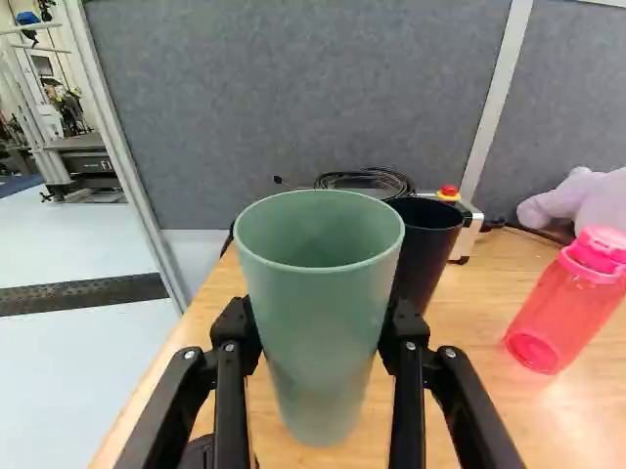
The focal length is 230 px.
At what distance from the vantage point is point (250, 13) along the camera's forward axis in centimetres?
43.1

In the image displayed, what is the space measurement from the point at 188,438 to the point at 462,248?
46.4 cm

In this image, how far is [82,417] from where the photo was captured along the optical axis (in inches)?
31.66

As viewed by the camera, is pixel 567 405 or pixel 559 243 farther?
pixel 559 243

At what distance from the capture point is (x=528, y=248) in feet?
1.64

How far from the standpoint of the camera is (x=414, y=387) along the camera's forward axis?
101mm

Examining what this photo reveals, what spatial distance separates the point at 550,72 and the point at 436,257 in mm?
559

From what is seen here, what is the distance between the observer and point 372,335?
116 millimetres

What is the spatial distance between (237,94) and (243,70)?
46 millimetres

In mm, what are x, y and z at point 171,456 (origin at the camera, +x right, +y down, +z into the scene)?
(-59, 84, 89)

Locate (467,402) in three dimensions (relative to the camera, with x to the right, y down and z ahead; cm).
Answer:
(6.0, 6.5, 9.4)

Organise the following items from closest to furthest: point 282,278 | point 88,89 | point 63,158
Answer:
point 282,278
point 88,89
point 63,158

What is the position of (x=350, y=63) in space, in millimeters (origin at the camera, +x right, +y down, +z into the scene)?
(60, -367, 471)

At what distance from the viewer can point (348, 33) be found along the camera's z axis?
1.461ft

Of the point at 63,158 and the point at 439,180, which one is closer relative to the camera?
the point at 439,180

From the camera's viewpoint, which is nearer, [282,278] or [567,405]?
[282,278]

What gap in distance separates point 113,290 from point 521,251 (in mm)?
1883

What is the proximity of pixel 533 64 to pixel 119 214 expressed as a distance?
3015 millimetres

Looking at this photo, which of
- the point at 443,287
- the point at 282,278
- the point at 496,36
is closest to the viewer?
the point at 282,278

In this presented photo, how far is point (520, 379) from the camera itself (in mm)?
264

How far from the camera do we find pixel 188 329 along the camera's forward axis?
33.2 centimetres

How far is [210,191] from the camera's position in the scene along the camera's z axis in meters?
0.62

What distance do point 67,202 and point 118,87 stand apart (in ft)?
10.29
